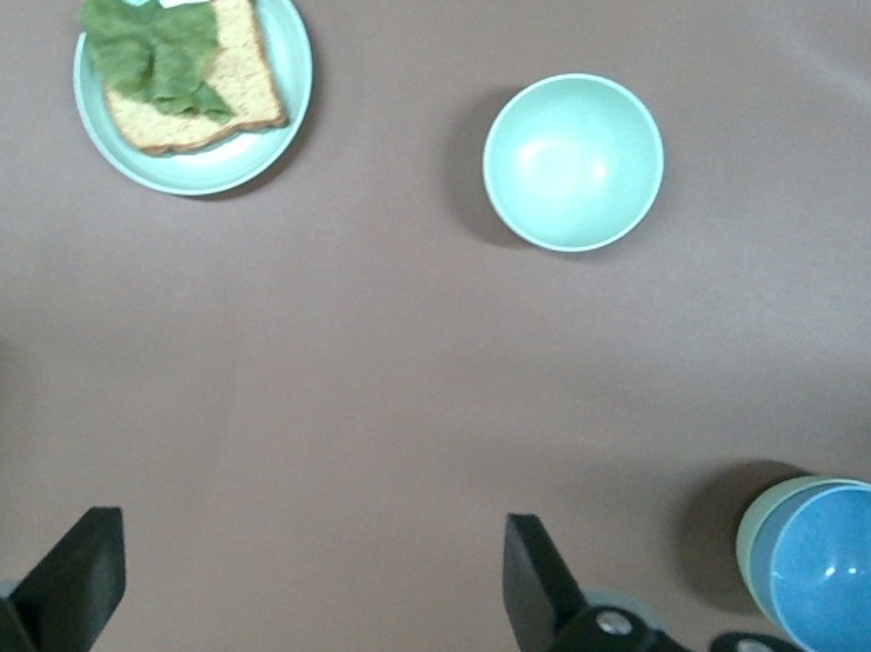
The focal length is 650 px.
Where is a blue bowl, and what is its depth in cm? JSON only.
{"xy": [820, 546], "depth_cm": 53.4}
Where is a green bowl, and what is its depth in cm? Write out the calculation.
Pixel: (574, 155)
Opposite edges: (484, 162), (663, 162)
Apparent size = 663 - 484 = 179 px
True size ≈ 13.6 cm
Distance from the camera = focal length × true size / apparent size = 650 × 13.6 / 179 = 49.4 cm
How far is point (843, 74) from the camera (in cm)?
53.4
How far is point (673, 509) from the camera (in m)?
0.559
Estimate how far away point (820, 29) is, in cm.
53.3
